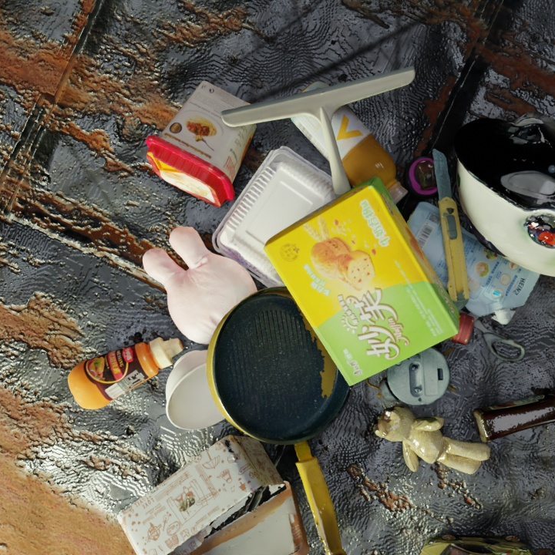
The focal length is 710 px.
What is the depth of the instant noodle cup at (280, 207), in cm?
94.1
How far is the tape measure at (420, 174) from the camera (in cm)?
95.0
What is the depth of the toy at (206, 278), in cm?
94.1
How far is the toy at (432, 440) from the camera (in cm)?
94.2
